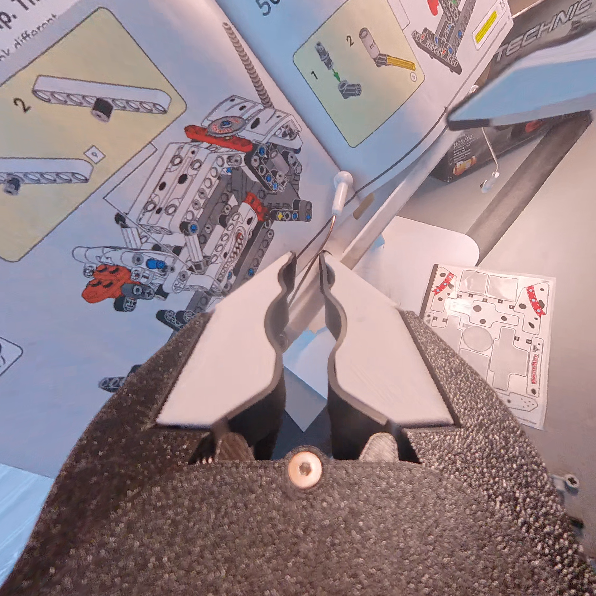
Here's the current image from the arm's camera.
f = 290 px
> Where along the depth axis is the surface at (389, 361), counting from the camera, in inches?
It's roughly 3.1 inches from the lens.
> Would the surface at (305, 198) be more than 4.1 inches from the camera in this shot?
yes
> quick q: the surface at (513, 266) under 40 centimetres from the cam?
yes
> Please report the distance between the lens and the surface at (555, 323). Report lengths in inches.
Close to 9.3 inches.
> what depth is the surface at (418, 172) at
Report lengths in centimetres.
16.0 centimetres.
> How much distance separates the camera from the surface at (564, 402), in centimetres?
Roughly 21.1 centimetres.
